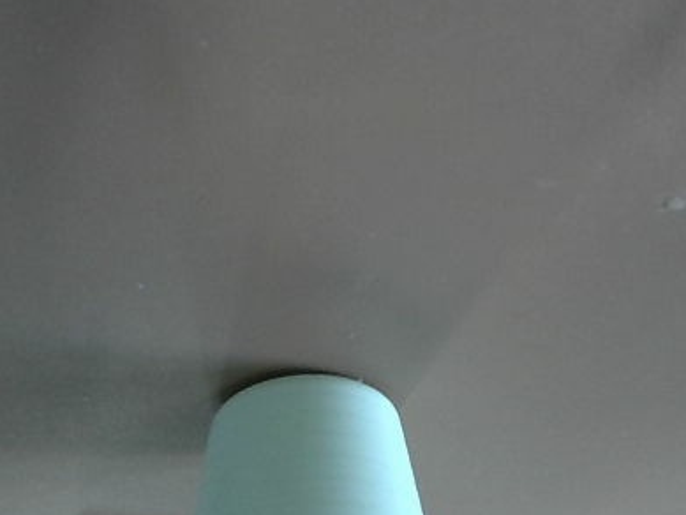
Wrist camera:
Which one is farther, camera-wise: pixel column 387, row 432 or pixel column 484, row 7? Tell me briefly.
The more distant is pixel column 387, row 432.
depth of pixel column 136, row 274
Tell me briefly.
204 mm, roughly.
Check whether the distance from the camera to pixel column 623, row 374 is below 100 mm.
No.
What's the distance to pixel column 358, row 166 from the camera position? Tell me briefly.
It's roughly 178 mm from the lens.
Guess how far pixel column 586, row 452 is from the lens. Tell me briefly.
Pixel column 586, row 452 sits about 296 mm away.
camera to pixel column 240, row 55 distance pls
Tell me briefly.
Roughly 154 mm.
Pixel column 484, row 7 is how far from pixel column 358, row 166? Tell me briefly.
Around 47 mm.
